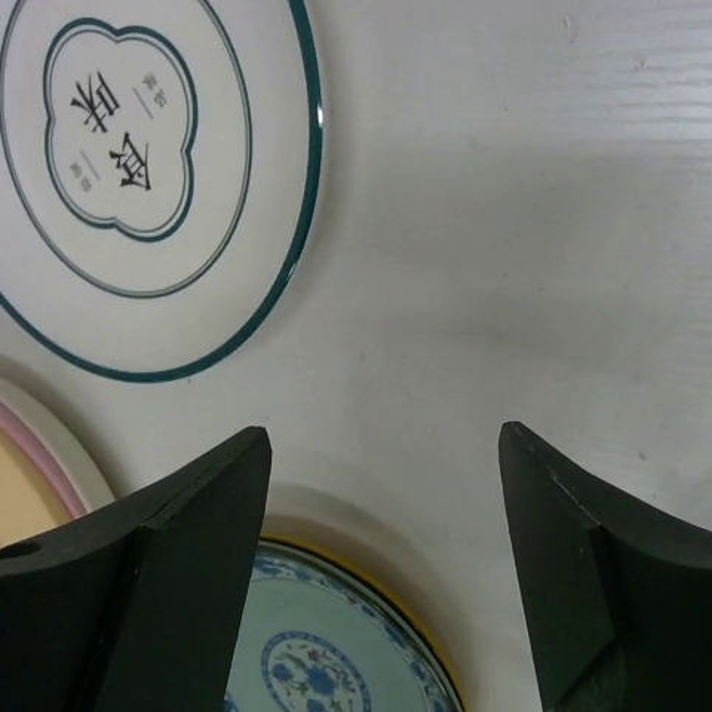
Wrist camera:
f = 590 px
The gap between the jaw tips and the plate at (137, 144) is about 149 millimeters.
